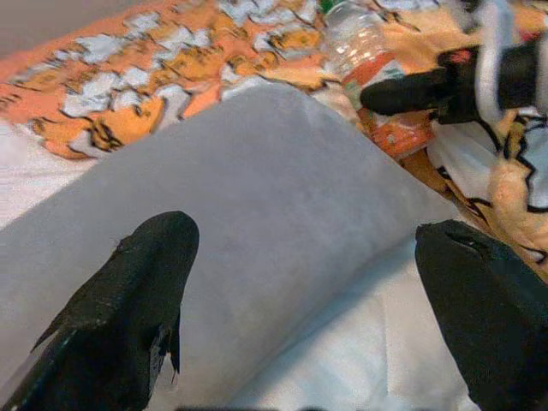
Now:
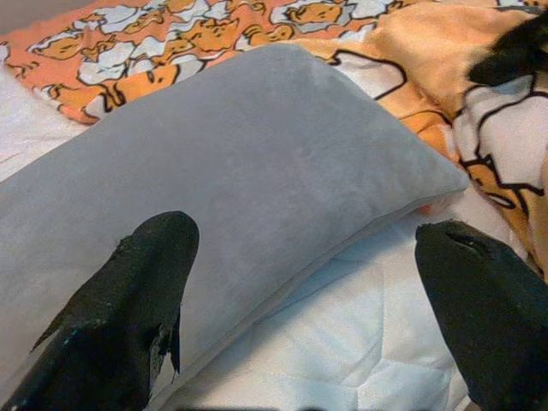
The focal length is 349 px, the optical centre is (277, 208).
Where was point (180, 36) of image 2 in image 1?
[164, 65]
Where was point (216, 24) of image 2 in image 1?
[199, 52]
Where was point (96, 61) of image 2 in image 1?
[79, 92]
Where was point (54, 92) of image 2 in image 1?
[38, 127]
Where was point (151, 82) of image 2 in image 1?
[139, 117]
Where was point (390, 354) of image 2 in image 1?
[396, 389]
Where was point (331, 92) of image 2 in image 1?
[326, 133]
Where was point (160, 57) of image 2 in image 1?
[145, 88]
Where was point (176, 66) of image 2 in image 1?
[164, 99]
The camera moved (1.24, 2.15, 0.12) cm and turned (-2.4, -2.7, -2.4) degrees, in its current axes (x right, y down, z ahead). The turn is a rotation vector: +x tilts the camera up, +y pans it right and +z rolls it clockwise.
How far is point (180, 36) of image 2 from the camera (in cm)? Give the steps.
Same point in image 1: (164, 65)
Lens distortion: small
With the camera's turn undone = (164, 65) rotated by (2.4, 2.7, 2.4) degrees = (186, 45)
Parallax in y = 45 − 36 = 9 px, too small to triangulate
Estimated depth ≈ 71.6 cm
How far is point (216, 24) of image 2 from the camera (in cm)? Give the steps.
Same point in image 1: (199, 52)
Lens distortion: small
With the camera's turn undone = (199, 52) rotated by (2.4, 2.7, 2.4) degrees = (222, 33)
Parallax in y = 33 − 24 = 9 px, too small to triangulate
Estimated depth ≈ 73.1 cm
